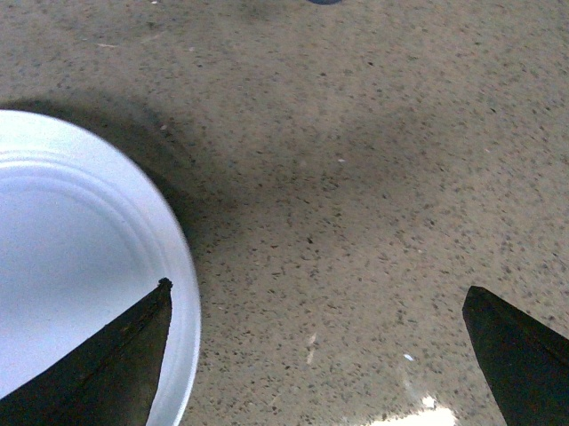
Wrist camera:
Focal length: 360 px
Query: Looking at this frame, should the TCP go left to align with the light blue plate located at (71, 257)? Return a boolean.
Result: True
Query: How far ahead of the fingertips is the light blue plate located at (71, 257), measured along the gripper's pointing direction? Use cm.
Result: About 8cm.
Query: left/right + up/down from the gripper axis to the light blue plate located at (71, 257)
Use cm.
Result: 13cm left, 5cm down.
